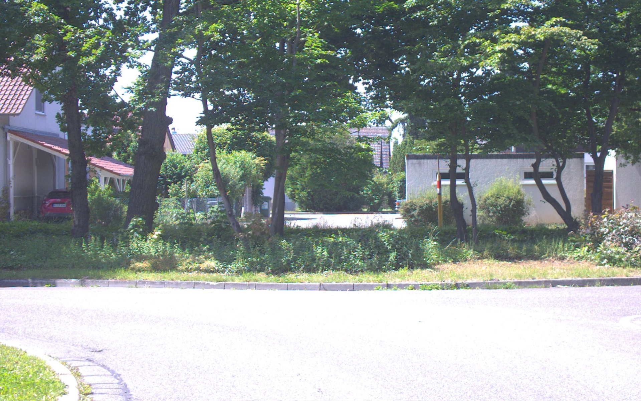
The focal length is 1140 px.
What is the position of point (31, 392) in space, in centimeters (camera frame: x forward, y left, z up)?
(772, 194, -131)

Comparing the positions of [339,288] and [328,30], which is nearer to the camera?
[339,288]

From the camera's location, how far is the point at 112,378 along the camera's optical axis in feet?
29.3

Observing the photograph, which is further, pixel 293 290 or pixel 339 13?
pixel 339 13

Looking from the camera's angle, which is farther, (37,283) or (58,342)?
(37,283)

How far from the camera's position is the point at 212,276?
1839 centimetres

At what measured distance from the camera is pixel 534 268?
18675 mm

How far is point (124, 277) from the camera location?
18727mm

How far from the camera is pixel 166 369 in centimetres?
934

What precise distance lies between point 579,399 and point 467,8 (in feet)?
46.0

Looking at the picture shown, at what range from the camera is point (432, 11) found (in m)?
24.9

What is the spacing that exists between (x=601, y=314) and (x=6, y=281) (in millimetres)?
10309

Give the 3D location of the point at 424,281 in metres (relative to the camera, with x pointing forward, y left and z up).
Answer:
(17.63, -1.63, -1.31)

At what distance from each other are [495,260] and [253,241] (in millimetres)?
4357

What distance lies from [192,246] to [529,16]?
8.41 meters

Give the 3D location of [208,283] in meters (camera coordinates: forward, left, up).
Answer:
(17.93, 1.72, -1.36)

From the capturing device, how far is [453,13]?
2204 centimetres

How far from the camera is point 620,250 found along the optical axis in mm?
19035

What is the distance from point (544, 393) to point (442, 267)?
35.2ft

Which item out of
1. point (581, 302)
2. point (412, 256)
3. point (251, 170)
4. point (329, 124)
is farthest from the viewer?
point (251, 170)

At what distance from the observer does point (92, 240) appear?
24080mm

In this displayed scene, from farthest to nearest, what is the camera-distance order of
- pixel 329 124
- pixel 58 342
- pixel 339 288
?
pixel 329 124, pixel 339 288, pixel 58 342

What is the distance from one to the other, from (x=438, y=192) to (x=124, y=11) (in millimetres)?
12827
